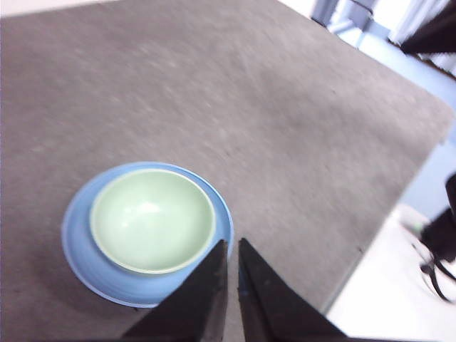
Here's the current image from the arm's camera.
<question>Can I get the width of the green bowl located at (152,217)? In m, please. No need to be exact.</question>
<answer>The green bowl located at (152,217) is roughly 0.14 m across.</answer>
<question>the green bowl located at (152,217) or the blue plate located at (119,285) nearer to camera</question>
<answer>Between the green bowl located at (152,217) and the blue plate located at (119,285), the one that comes first in depth is the blue plate.</answer>
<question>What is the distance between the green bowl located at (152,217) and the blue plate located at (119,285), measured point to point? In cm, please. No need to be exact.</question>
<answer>Taking depth into account, the green bowl located at (152,217) and the blue plate located at (119,285) are 9 cm apart.</answer>
